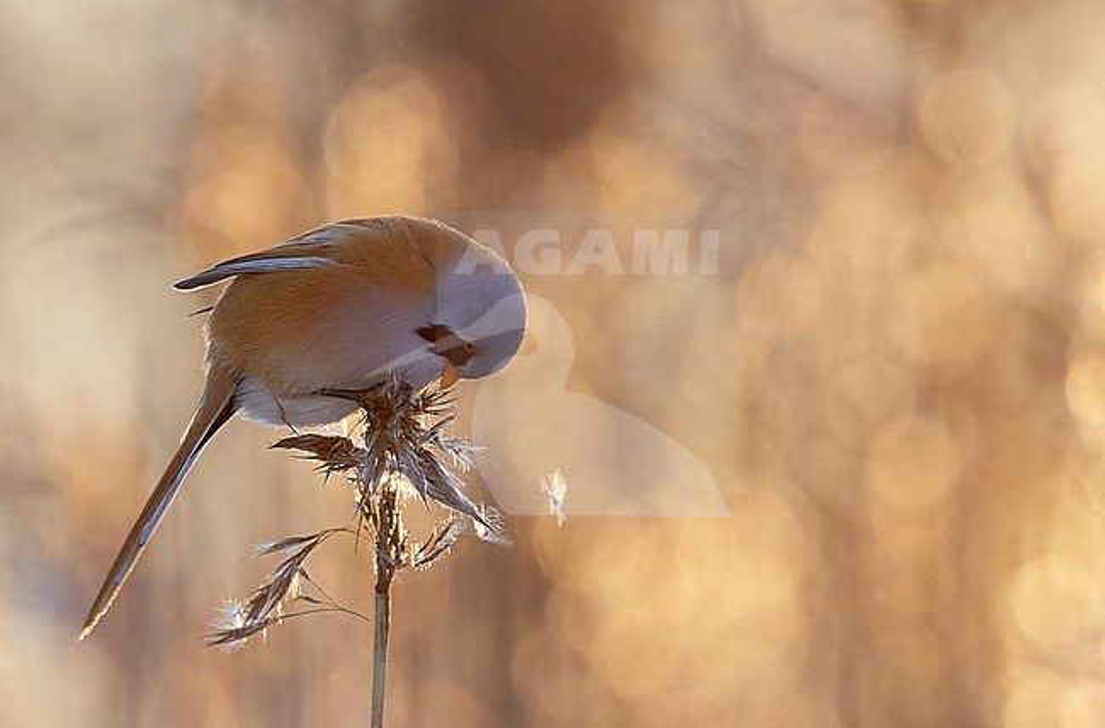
Less than 20 cm between the lens and the bird? -> No.
What depth would a depth sensor at the camera report for the spot at (x=447, y=342) in centimetres? Tell me briefly. -> Maybe 39.3 cm.
Looking at this photo, what's the depth of the spot at (x=332, y=381) in centimetres? Tell me briefly. -> 39.5 cm or so.
Estimate how far the bird at (x=335, y=335) lies from the spot at (x=368, y=312) in the physical scene. (in centimetres) Tell me briefly. -> About 0.9 cm apart.
Range to the spot at (x=396, y=545) in centimetres? Tell me briefly. -> 35.1 cm, roughly.
If I'm looking through this camera, how far away is the spot at (x=368, y=312) in centimetres? Tell me briefly. -> Its depth is about 39.6 cm.
